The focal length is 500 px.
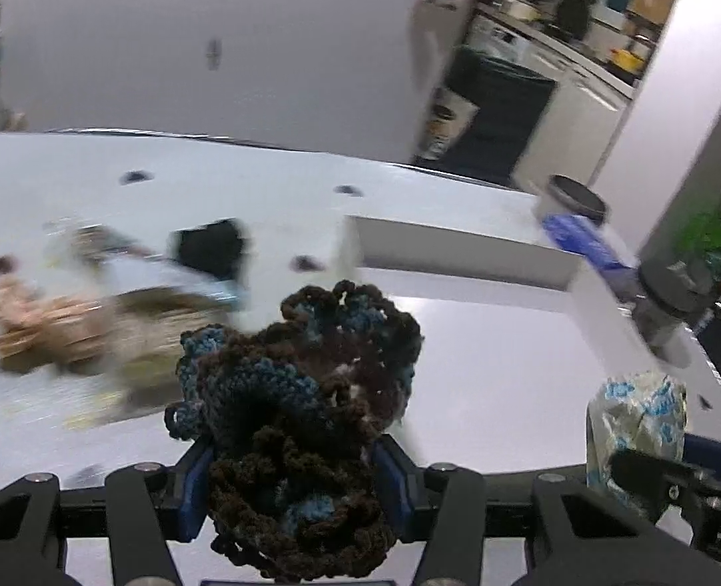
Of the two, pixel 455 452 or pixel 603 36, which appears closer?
pixel 455 452

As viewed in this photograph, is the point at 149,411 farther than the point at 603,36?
No

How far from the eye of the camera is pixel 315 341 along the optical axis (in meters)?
0.131

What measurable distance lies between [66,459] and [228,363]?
22.7 cm

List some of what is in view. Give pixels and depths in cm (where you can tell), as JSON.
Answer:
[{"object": "pouch", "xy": [635, 417]}, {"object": "tray", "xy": [458, 244], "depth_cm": 52.9}]

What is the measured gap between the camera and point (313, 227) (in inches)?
21.11

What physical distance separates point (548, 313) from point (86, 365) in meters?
0.480

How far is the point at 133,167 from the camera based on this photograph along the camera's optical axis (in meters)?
0.528

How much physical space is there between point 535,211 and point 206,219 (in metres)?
0.515

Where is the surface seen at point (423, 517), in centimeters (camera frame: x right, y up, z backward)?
(1.4, -4.6, -9.5)

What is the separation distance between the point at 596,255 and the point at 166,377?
53.0 cm

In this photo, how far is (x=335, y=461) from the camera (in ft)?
0.398

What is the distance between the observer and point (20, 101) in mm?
996

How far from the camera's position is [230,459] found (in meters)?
0.119

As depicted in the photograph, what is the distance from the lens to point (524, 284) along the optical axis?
578 millimetres

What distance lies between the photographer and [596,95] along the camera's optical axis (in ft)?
6.662

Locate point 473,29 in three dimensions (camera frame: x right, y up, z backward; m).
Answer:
(0.809, 1.787, -2.978)

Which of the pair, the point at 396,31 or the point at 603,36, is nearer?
the point at 396,31
